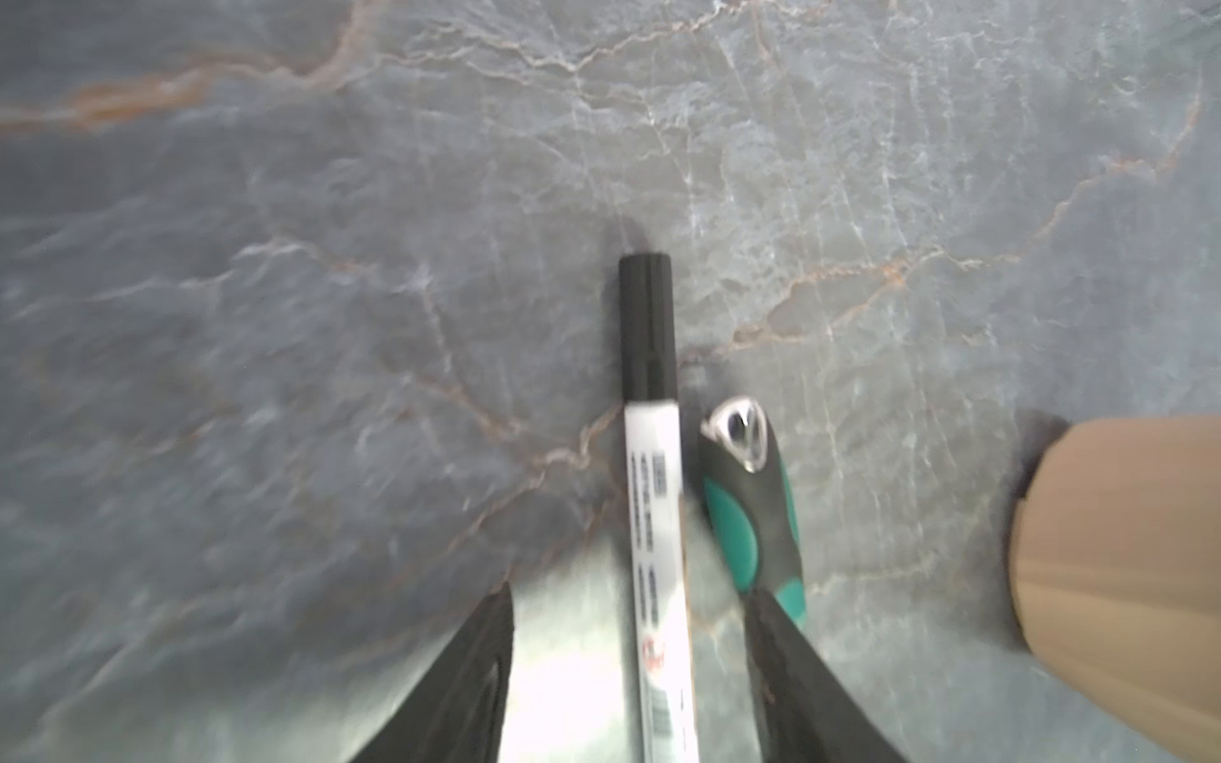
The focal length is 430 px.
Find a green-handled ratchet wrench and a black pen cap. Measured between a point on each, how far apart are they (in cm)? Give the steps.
Green-handled ratchet wrench: at (748, 494), depth ~ 10.7 cm
Black pen cap: at (646, 281), depth ~ 10.5 cm
Difference across the image ~ 5.5 cm
Depth difference = 10.7 - 10.5 = 0.2 cm
Total distance = sqrt(difference across the image**2 + depth difference**2) = sqrt(5.5**2 + 0.2**2) = 5.5 cm
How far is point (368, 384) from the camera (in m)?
0.09
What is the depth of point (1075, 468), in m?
0.17
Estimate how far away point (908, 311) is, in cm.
15.3
